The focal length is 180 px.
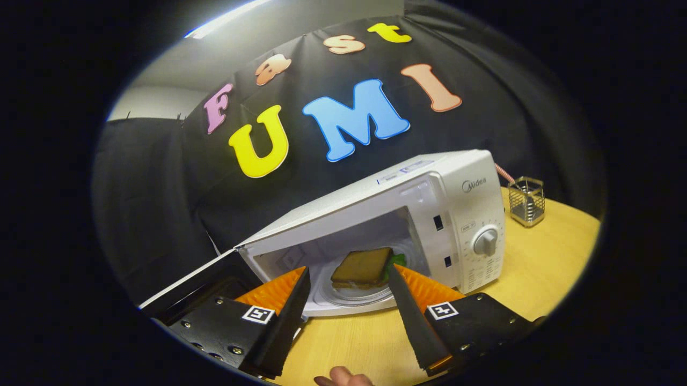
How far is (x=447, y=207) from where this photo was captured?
6.53 inches

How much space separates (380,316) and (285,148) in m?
0.701

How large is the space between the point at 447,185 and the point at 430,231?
7.7 centimetres

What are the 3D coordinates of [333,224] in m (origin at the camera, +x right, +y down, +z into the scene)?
(-0.019, 0.035, 0.214)

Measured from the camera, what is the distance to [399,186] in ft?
0.626

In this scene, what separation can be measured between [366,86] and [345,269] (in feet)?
2.345

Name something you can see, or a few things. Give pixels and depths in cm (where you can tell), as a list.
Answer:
- wooden table (536,267)
- small wire basket (527,200)
- sandwich (362,266): 32.7 cm
- pink cord (503,172)
- white microwave (456,187): 15.6 cm
- round glass plate (349,296)

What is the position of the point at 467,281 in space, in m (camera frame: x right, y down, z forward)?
(0.172, 0.135, 0.185)

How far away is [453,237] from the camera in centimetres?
17.8

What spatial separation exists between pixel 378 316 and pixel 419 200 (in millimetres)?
257

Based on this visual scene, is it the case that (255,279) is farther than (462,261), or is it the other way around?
(255,279)

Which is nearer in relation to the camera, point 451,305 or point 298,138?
point 451,305

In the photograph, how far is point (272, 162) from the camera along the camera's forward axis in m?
0.672

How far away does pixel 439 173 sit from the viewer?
160 millimetres

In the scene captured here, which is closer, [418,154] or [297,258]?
[297,258]

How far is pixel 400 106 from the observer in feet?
1.801

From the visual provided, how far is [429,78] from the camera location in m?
0.493

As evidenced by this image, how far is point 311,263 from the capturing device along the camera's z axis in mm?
459
